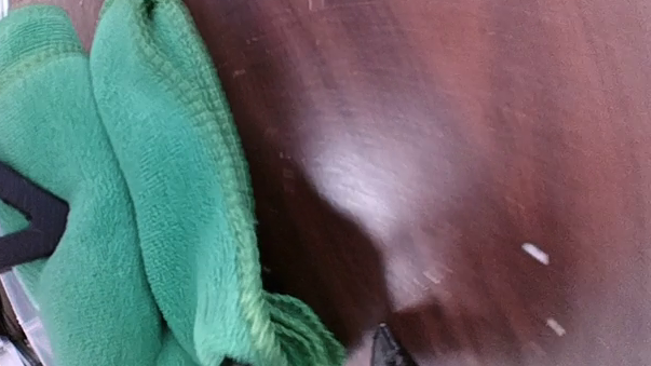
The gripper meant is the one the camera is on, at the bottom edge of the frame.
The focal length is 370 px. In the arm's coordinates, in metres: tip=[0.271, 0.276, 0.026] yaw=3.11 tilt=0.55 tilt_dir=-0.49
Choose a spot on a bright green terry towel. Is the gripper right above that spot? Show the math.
Bright green terry towel: at (148, 293)
Where the gripper would land: (316, 354)
Offset right in the picture: about -0.048 m
Offset up in the picture: about 0.013 m
Picture right, in the arm's axes = (cos(yaw), sin(yaw)) = (cos(3.11), sin(3.11)) = (-1.000, 0.032)
Picture up, in the arm's axes = (-sin(yaw), cos(yaw)) = (-0.032, -1.000)
Move = offset right * picture right + offset up * picture up = -0.048 * (-1.000, 0.032) + 0.013 * (-0.032, -1.000) = (0.048, -0.015) m
Target = tip + move = (0.271, 0.276) + (0.048, -0.015) = (0.319, 0.261) m
Distance to move = sqrt(0.048^2 + (-0.015)^2) = 0.050 m
Lined up (within 0.02 m)? 0.050 >= 0.02, so no
